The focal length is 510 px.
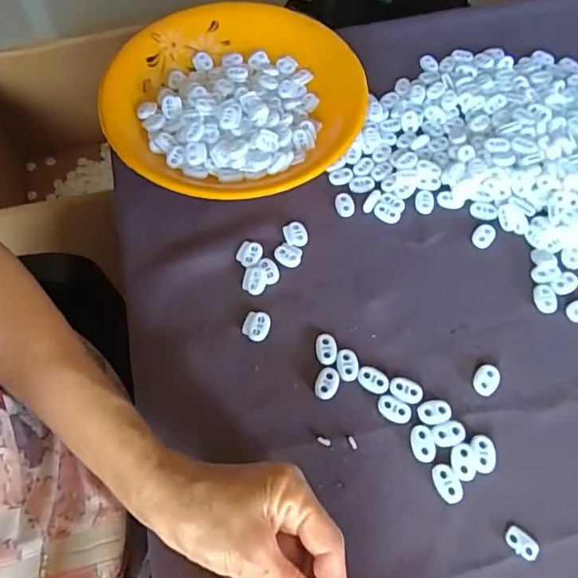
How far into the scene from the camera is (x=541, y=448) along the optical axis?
0.383 m

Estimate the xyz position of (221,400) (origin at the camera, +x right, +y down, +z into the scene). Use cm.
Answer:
(-4.9, 7.8, 37.8)

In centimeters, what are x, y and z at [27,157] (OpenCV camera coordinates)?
(-61.8, -31.3, 113.3)

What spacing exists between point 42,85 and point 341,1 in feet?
1.983

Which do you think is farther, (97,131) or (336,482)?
(97,131)

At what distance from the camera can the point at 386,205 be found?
454 mm

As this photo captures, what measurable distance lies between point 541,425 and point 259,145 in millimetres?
301

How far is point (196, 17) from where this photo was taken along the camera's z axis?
1.642ft

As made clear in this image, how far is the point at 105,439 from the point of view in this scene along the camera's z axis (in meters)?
0.292

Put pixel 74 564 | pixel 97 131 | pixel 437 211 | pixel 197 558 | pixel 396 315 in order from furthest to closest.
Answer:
pixel 97 131, pixel 437 211, pixel 396 315, pixel 74 564, pixel 197 558

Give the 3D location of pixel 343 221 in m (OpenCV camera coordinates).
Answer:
(0.046, -0.061, 0.450)

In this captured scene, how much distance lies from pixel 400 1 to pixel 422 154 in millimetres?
486

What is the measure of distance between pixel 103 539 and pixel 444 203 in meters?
0.364

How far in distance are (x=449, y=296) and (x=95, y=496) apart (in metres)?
0.294

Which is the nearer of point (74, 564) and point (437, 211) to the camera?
point (74, 564)

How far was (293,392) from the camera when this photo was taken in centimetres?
38.6

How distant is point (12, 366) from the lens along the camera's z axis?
309 mm

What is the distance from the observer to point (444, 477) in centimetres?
36.6

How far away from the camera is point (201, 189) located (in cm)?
41.3

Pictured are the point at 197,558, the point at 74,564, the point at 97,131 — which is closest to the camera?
the point at 197,558

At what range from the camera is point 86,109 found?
1029mm

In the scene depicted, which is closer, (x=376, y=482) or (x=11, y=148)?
(x=376, y=482)

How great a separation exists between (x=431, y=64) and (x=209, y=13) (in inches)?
9.48
